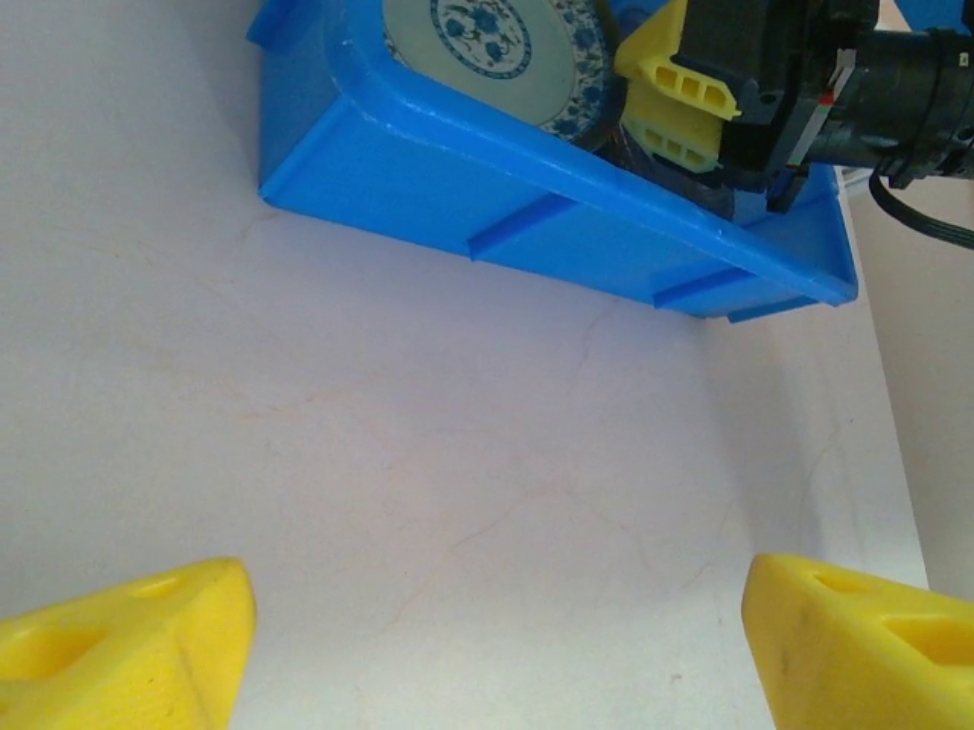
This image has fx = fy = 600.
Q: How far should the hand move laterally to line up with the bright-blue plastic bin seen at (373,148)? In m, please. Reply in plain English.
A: Seen from the wrist camera, the bright-blue plastic bin seen at (373,148) is offset from the fingertips by 0.038 m left.
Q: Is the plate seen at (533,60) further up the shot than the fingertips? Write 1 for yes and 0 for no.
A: 1.
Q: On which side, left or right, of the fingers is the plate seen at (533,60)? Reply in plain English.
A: For alignment with the plate seen at (533,60), the direction of travel is right.
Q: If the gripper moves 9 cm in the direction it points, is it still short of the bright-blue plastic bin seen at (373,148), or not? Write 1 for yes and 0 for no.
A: 1
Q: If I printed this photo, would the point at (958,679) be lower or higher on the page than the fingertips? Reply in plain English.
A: The point at (958,679) is lower in the photo.
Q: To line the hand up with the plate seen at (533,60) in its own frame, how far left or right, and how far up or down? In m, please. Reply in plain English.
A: The in-plane displacement from the gripper axis to the plate seen at (533,60) amounts to 0.019 m right and 0.080 m up.
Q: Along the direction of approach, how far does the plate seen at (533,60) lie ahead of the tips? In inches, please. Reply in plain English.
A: Counting only the direction the gripper points, the plate seen at (533,60) is ahead of the jaw tips by 10.0 in.
